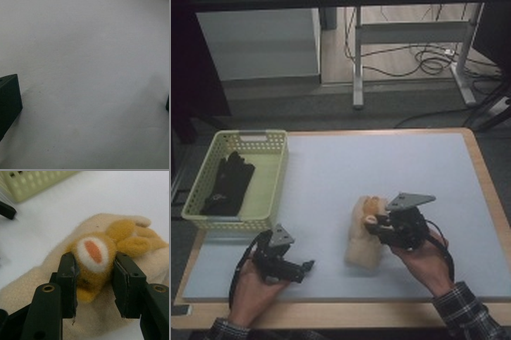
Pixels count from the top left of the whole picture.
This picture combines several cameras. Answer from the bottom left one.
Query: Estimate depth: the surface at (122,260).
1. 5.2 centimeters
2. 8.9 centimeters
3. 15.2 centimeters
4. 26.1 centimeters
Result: 2.
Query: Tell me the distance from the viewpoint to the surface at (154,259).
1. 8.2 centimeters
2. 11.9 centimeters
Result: 2.
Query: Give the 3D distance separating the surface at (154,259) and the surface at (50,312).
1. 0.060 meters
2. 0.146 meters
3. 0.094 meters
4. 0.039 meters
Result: 3.
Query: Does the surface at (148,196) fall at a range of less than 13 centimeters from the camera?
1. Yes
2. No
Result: 2.
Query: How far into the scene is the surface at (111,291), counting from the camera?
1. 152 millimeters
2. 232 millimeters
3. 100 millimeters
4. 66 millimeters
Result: 3.
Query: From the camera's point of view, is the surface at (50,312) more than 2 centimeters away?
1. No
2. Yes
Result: 2.
